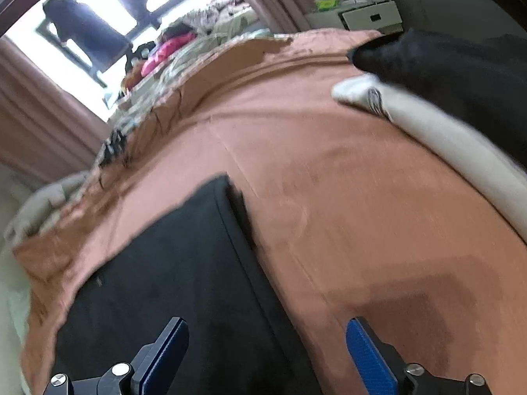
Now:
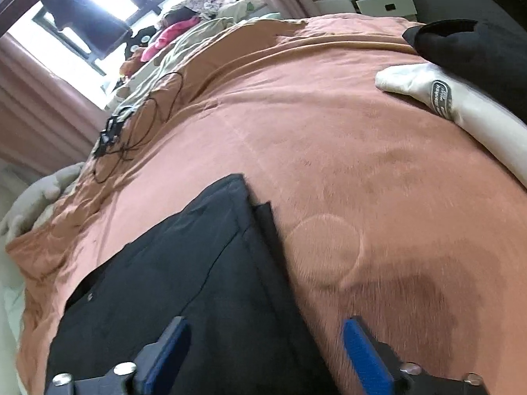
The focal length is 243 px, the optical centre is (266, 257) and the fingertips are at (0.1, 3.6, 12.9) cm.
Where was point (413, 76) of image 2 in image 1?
[356, 86]
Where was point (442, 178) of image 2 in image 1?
[373, 166]
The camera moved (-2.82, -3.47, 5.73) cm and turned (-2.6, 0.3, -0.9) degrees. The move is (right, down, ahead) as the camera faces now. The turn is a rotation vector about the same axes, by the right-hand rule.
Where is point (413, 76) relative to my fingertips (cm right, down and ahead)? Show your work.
Match in image 1: (356, 86)
Lens distortion: too large to triangulate
Estimated depth ~ 14.3 cm
Right of the camera ~ 13.4 cm
Down from the camera ~ -16.5 cm
From the fingertips = (right, down, depth) - fingertips = (13.4, -16.5, 14.3) - (0.1, 3.6, 12.9) = (13.3, -20.1, 1.4) cm
Between the fingers? no
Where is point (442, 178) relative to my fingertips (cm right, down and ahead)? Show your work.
Match in image 1: (373, 166)
Lens distortion: too large to triangulate
Estimated depth ~ 13.4 cm
Right of the camera ~ 12.7 cm
Down from the camera ~ -5.7 cm
From the fingertips = (right, down, depth) - fingertips = (12.7, -5.7, 13.4) - (0.1, 3.6, 12.9) = (12.6, -9.3, 0.5) cm
Between the fingers? no
